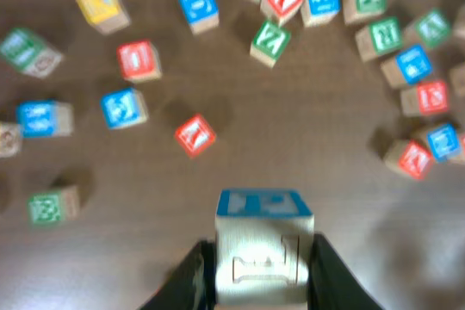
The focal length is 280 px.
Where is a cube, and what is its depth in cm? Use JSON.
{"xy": [125, 108], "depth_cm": 27.4}
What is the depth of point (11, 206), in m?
0.304
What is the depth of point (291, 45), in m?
0.309
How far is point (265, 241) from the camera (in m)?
0.083
